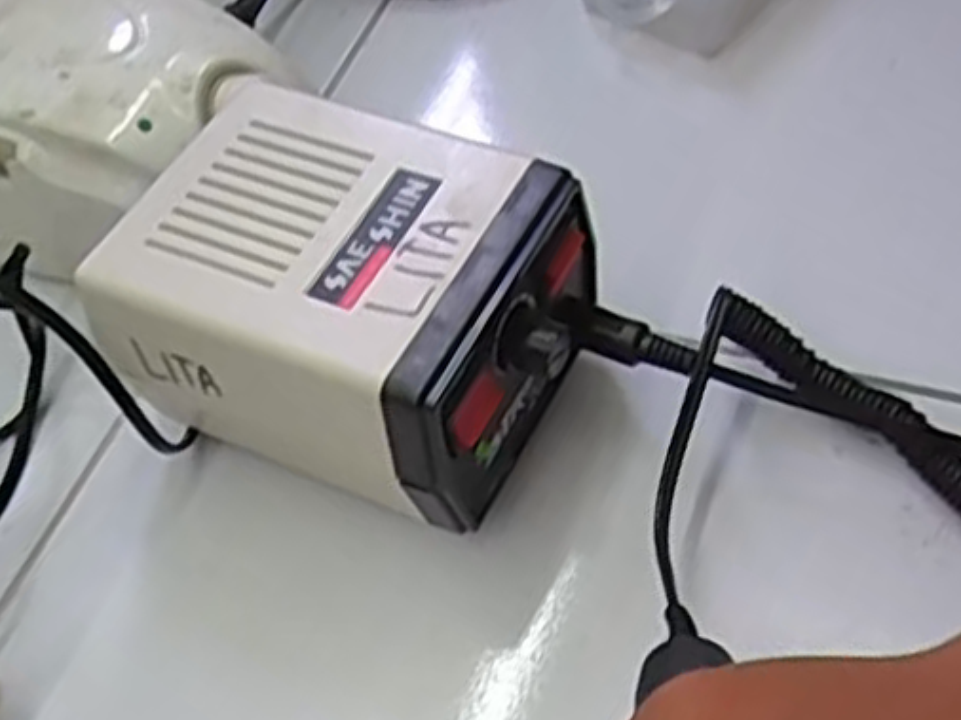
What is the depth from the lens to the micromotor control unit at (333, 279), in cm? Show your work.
Opposite edges: (134, 203), (566, 372)
Actual size parallel to the image plane ≈ 15.0 cm
Size in pixels = √((566 − 134)² + (372 − 203)²) = 464 px
Focal length ≈ 1190 px
Depth = focal length × actual size ÷ size in pixels = 1190 × 15.0 ÷ 464 = 38.5 cm
